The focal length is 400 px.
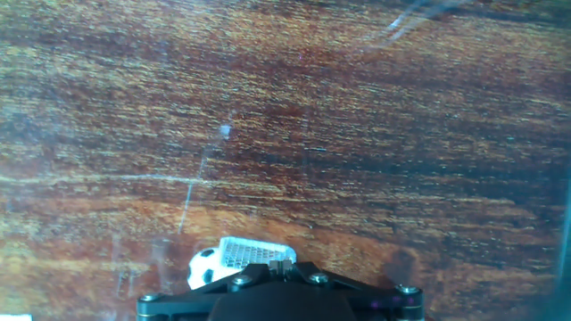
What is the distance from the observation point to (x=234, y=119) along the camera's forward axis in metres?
0.30

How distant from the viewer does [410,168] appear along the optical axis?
32.7cm

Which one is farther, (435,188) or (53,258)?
(435,188)

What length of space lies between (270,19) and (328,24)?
0.04 metres

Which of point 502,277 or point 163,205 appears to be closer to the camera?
point 163,205

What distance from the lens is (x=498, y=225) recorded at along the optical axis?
0.34 meters

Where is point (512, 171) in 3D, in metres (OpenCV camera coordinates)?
(0.187, 0.012, 0.338)

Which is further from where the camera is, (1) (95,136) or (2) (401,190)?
(2) (401,190)

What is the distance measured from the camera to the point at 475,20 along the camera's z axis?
0.32 metres

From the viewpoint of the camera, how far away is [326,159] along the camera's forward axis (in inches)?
12.49

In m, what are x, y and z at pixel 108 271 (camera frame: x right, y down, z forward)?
(-0.135, 0.086, 0.303)

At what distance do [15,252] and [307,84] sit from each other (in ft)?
0.81

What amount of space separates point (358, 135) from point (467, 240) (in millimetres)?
130

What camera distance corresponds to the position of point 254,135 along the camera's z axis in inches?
12.13

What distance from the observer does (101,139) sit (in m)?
0.29

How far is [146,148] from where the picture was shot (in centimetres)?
29.9

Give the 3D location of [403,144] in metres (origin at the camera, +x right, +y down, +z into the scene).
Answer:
(0.093, -0.009, 0.324)

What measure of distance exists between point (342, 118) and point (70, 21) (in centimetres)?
20.7

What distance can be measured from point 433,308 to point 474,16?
0.24 m

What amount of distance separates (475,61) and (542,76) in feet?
0.20

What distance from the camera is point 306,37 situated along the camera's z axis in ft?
1.00
